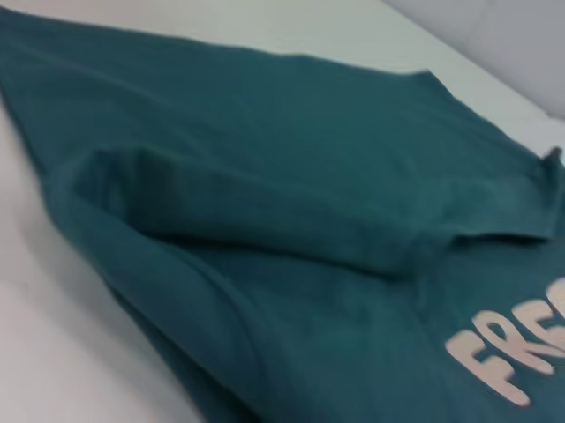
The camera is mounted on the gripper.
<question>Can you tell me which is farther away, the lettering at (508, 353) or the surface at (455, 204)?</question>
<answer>the surface at (455, 204)</answer>
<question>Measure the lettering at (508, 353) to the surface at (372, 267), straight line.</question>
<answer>9.1 centimetres</answer>
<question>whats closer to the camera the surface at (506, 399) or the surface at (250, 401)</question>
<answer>the surface at (250, 401)</answer>
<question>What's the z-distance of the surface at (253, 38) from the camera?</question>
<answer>60.2 centimetres</answer>
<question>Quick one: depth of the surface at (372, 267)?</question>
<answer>33.5 centimetres</answer>
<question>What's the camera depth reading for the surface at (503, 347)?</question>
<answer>32.0 centimetres</answer>
